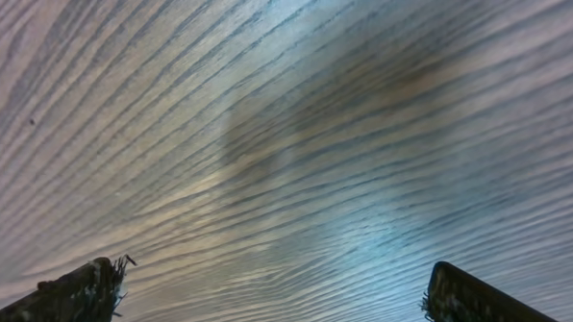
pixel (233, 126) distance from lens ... 16.1cm
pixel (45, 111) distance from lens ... 18.1cm
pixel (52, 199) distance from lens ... 20.6cm
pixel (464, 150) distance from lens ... 14.4cm
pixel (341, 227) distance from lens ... 17.1cm
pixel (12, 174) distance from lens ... 20.5cm
